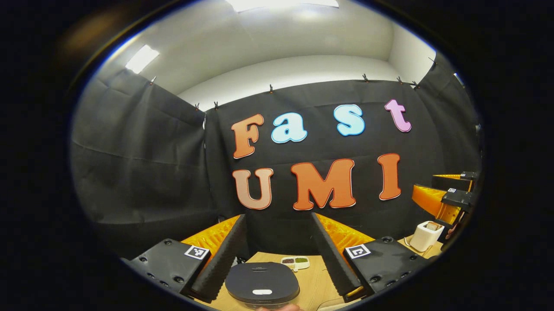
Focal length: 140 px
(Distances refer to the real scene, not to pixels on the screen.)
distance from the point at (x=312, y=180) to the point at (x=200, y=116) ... 46.5 inches.
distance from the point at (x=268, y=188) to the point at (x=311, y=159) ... 13.1 inches.
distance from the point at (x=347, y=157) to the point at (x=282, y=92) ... 29.8 inches.
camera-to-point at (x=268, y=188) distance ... 33.0 inches.
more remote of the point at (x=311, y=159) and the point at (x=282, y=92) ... The point at (x=282, y=92).
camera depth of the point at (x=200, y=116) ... 44.3 inches.
